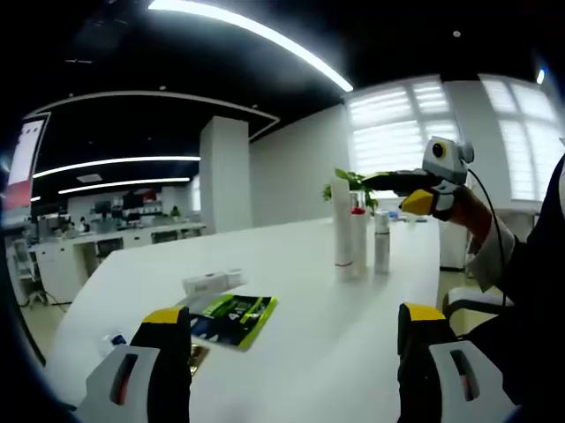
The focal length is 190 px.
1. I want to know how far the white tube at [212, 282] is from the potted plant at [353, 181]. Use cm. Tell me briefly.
It's about 104.9 cm.
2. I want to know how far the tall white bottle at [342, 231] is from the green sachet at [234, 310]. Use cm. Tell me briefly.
It's about 21.5 cm.
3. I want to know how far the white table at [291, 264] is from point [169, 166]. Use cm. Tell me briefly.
It's about 580.7 cm.
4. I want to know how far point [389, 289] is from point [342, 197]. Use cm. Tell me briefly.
It's about 17.6 cm.
